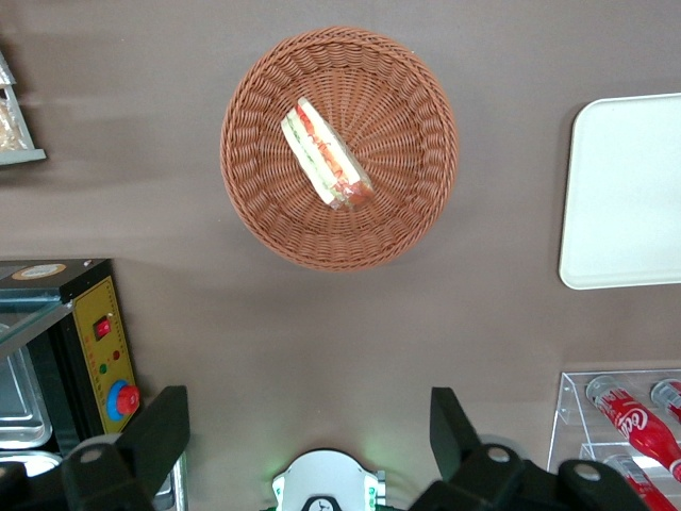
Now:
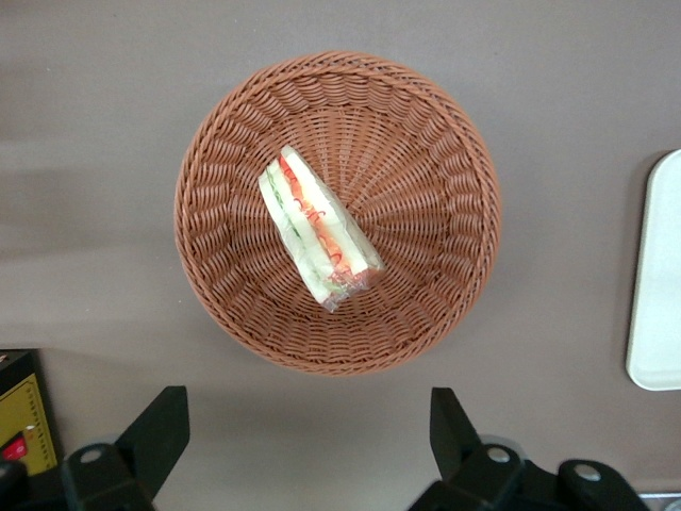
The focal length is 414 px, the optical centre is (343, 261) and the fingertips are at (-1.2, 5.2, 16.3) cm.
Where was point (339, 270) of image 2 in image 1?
[340, 181]
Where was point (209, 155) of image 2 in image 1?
[245, 104]
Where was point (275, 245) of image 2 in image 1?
[292, 174]
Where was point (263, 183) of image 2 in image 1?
[284, 125]
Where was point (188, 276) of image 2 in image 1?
[230, 195]
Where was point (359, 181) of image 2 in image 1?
[355, 124]
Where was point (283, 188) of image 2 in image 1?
[300, 128]
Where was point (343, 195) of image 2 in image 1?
[343, 135]
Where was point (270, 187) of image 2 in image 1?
[290, 128]
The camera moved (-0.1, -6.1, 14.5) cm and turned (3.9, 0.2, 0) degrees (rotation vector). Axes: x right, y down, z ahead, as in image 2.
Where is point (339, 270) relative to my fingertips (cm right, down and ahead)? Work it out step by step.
Match in image 1: (340, 181)
Lens distortion: small
With the camera's turn undone = (340, 181) rotated by (-3.9, -0.2, 0) degrees = (339, 210)
Parallax in y = 210 − 270 = -60 px
Pixels from centre = 210 − 261 = -51 px
Depth = (focal length × move down − pixels from centre × move ahead) ÷ parallax = (414 × (-6.1) − (-51) × 14.5) ÷ (-60) = (-2525.4 − (-739.5)) ÷ (-60) = -1785.9 ÷ (-60) = 29.8 cm
Right of the camera = (x − centre x) × depth ÷ focal length = (339 − 343) × 29.8 ÷ 414 = -0.3 cm
Down from the camera = (y − centre y) × depth ÷ focal length = (270 − 261) × 29.8 ÷ 414 = 0.6 cm
From the fingertips = (right, down, depth) − fingertips = (-0.3, 0.6, 29.8) − (-1.2, 5.2, 16.3) = (0.9, -4.6, 13.5) cm
Is that point where the fingertips would close? no
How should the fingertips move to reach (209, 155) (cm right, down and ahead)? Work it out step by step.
Match in image 1: (245, 104)
Lens distortion: small
With the camera's turn undone = (245, 104) rotated by (-3.9, -0.2, 0) degrees = (246, 135)
Parallax in x = 246 − 209 = 37 px
Pixels from centre = 246 − 343 = -97 px
Depth = (focal length × move right − pixels from centre × move ahead) ÷ parallax = (414 × (-0.1) − (-97) × 14.5) ÷ 37 = (-41.4 − (-1406.5)) ÷ 37 = 1365.1 ÷ 37 = 36.9 cm
Right of the camera = (x − centre x) × depth ÷ focal length = (209 − 343) × 36.9 ÷ 414 = -11.9 cm
Down from the camera = (y − centre y) × depth ÷ focal length = (155 − 261) × 36.9 ÷ 414 = -9.4 cm
From the fingertips = (right, down, depth) − fingertips = (-11.9, -9.4, 36.9) − (-1.2, 5.2, 16.3) = (-10.7, -14.6, 20.6) cm
Is that point where the fingertips would close? no
